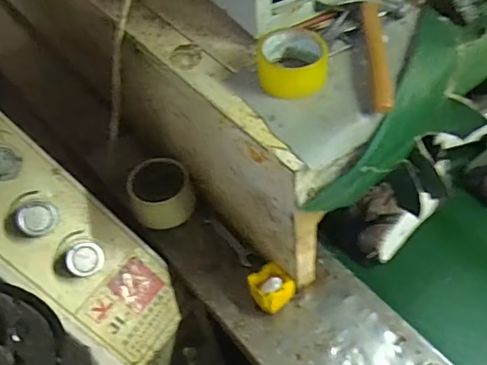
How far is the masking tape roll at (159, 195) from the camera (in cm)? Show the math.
Opposite edges: (160, 157), (160, 229)
True size ≈ 13.6 cm
Size in pixels = 229 − 157 = 72 px
Focal length ≈ 480 px
Depth = focal length × true size / size in pixels = 480 × 13.6 / 72 = 90.7 cm
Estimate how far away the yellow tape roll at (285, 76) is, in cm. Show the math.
Opposite edges: (256, 63), (328, 63)
True size ≈ 10.0 cm
Size in pixels = 328 − 256 = 72 px
Depth = focal length × true size / size in pixels = 480 × 10.0 / 72 = 66.7 cm
